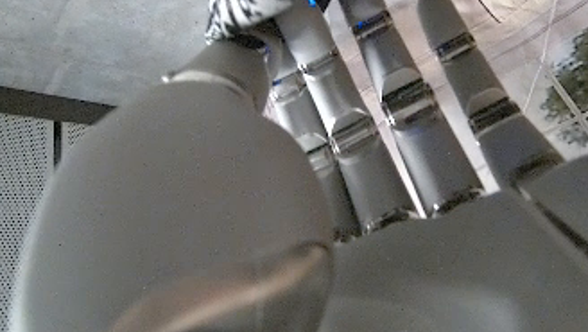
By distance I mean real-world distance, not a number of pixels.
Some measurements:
I'd like to know the distance between the point at x=103, y=99 and the point at x=198, y=43. Answer: Roughly 361 millimetres
I'd like to know the distance between the point at x=131, y=76 and the point at x=4, y=106. Answer: Roughly 316 millimetres
I'd like to know the distance between the point at x=585, y=13 and the point at x=513, y=52. Answer: Roughly 70 millimetres
Next: the point at x=4, y=196 or the point at x=513, y=52, which is closer to the camera? Answer: The point at x=513, y=52
